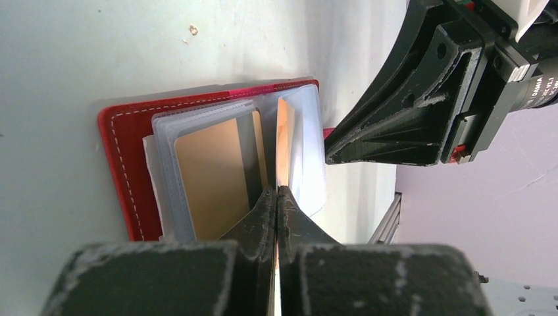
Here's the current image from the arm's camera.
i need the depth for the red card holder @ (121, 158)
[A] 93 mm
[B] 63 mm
A
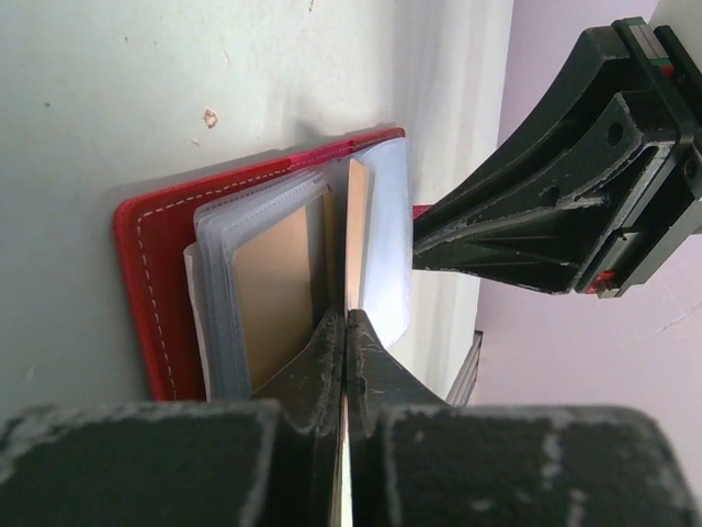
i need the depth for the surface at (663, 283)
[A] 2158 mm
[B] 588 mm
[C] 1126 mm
B
